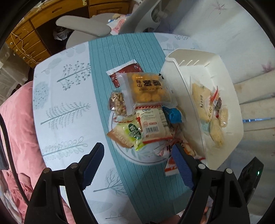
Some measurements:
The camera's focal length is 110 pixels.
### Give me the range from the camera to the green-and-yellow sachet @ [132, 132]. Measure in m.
about 0.222 m

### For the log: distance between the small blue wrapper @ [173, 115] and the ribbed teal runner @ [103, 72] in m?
about 0.207 m

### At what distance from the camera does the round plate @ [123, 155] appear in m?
about 0.243 m

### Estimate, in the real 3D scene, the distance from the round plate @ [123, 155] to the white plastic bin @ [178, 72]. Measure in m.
about 0.226 m

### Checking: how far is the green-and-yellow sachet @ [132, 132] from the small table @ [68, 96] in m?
about 0.189 m

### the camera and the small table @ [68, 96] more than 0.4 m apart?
no

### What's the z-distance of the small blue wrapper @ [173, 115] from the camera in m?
about 0.221 m

